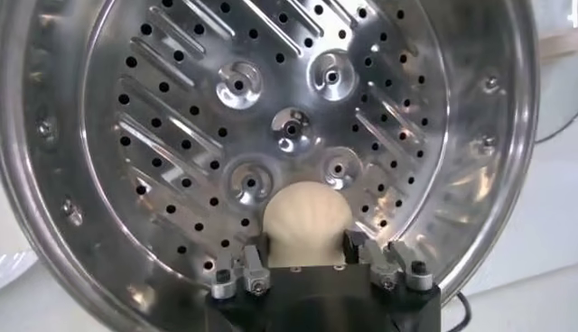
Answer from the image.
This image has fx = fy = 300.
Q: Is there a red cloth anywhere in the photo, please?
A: No, there isn't.
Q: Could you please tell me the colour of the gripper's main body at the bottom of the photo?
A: The gripper's main body is black.
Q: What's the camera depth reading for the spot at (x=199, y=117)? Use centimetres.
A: I'd estimate 21.2 cm.
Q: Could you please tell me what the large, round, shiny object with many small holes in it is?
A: It looks like a metal steamer.
